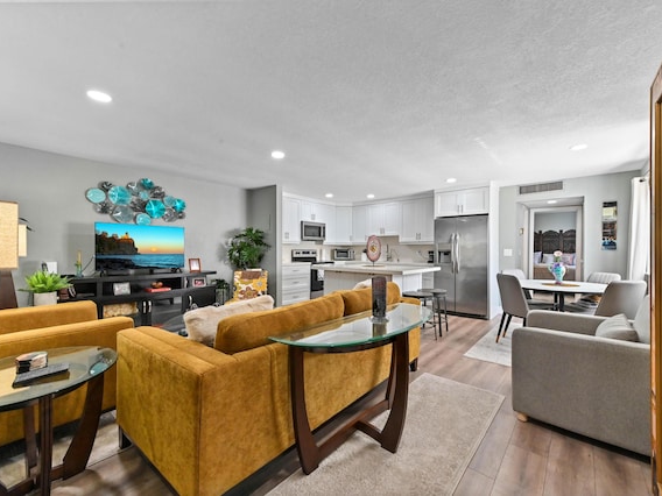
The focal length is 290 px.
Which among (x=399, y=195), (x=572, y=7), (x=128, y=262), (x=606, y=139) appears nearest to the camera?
(x=572, y=7)

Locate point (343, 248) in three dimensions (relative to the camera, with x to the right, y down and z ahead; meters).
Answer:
(0.32, 0.01, 7.65)

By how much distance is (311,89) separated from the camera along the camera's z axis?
6.98 ft

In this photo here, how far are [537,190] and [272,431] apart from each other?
5613mm

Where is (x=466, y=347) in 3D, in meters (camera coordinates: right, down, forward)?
(1.63, 1.20, 3.52)

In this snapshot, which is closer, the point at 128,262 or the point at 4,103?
the point at 4,103

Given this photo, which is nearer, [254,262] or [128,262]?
[128,262]

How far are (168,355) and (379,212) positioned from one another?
19.8ft

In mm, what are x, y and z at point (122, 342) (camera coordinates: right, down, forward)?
(-1190, 543, 1650)

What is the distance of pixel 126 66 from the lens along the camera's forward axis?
186 centimetres

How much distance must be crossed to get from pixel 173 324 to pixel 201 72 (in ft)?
7.06

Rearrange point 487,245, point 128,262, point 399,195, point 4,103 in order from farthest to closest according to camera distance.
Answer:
point 399,195, point 487,245, point 128,262, point 4,103

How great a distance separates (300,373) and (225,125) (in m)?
2.37

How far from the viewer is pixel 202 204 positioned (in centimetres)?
505

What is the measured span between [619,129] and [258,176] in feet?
14.3

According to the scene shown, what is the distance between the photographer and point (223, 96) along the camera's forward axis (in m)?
2.23

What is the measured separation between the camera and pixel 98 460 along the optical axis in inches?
63.6

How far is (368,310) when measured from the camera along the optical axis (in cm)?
230

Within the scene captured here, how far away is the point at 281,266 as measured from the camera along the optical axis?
5504 millimetres

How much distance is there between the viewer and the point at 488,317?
4909 millimetres

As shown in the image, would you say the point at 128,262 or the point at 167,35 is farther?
the point at 128,262

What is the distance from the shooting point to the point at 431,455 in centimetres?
169

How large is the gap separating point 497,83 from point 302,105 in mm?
1431
